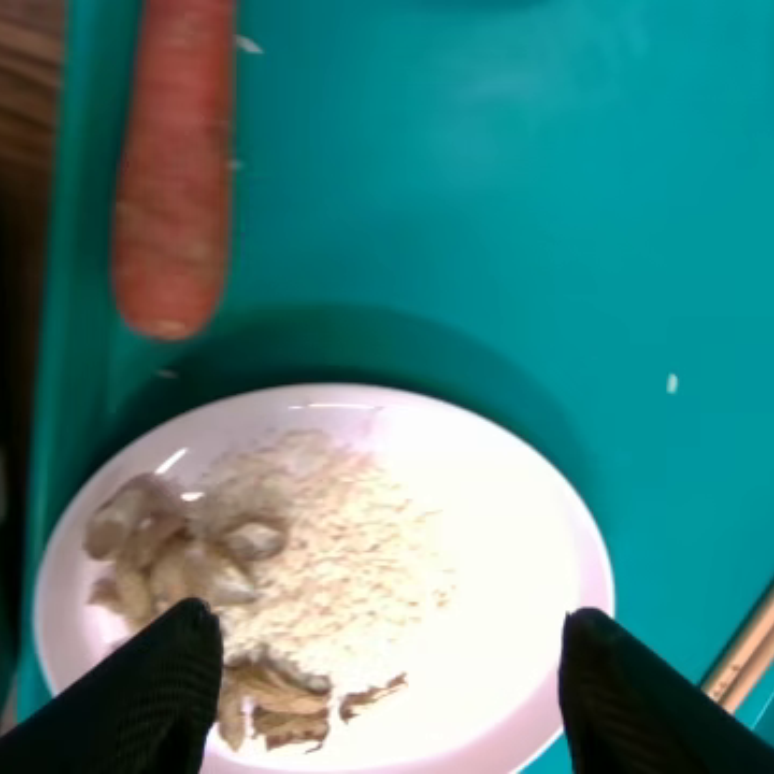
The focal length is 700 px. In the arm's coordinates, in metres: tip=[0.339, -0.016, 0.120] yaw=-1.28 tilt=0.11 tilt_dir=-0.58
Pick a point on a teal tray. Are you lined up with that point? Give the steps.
Teal tray: at (590, 196)
Spot straight below the gripper: (355, 347)
Error right in the image ≈ 0.067 m
Error up in the image ≈ 0.044 m
Image right, in the arm's axes = (cos(yaw), sin(yaw)) = (cos(-1.28), sin(-1.28)) = (0.287, -0.958)
Image up, in the arm's axes = (-sin(yaw), cos(yaw)) = (0.958, 0.287)
Move = error right × image right + error up × image up = 0.067 × (0.287, -0.958) + 0.044 × (0.958, 0.287) = (0.061, -0.052) m
New position = tip + move = (0.339, -0.016) + (0.061, -0.052) = (0.400, -0.068) m
Distance to move = √(0.061² + (-0.052)²) = 0.080 m
Lined up (within 0.02 m)? 0.080 ≥ 0.02, so no
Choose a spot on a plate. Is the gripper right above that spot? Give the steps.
Plate: at (474, 721)
Spot straight below the gripper: (355, 347)
Error right in the image ≈ 0.044 m
Error up in the image ≈ -0.150 m
Image right, in the arm's axes = (cos(yaw), sin(yaw)) = (cos(-1.28), sin(-1.28)) = (0.287, -0.958)
Image up, in the arm's axes = (-sin(yaw), cos(yaw)) = (0.958, 0.287)
Move = error right × image right + error up × image up = 0.044 × (0.287, -0.958) + (-0.150) × (0.958, 0.287) = (-0.131, -0.085) m
New position = tip + move = (0.339, -0.016) + (-0.131, -0.085) = (0.208, -0.101) m
Distance to move = √((-0.131)² + (-0.085)²) = 0.156 m
Lined up (within 0.02 m)? 0.156 ≥ 0.02, so no
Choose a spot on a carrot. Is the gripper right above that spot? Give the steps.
Carrot: at (168, 271)
Spot straight below the gripper: (355, 347)
Error right in the image ≈ -0.046 m
Error up in the image ≈ 0.029 m
Image right, in the arm's axes = (cos(yaw), sin(yaw)) = (cos(-1.28), sin(-1.28)) = (0.287, -0.958)
Image up, in the arm's axes = (-sin(yaw), cos(yaw)) = (0.958, 0.287)
Move = error right × image right + error up × image up = -0.046 × (0.287, -0.958) + 0.029 × (0.958, 0.287) = (0.015, 0.052) m
New position = tip + move = (0.339, -0.016) + (0.015, 0.052) = (0.354, 0.036) m
Distance to move = √(0.015² + 0.052²) = 0.054 m
Lined up (within 0.02 m)? 0.054 ≥ 0.02, so no
